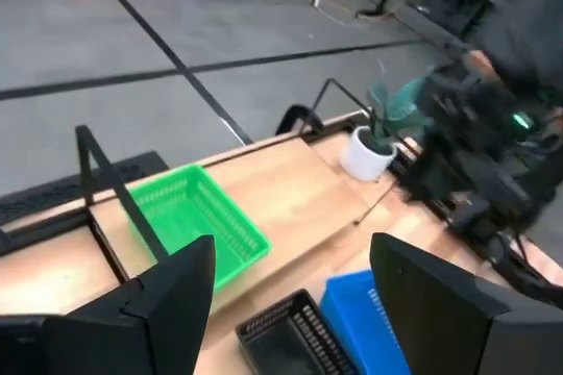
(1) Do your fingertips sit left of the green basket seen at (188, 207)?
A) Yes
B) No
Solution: B
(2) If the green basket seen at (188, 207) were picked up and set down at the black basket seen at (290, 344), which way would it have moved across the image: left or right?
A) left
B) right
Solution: B
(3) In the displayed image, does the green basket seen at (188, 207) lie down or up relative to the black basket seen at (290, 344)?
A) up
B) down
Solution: A
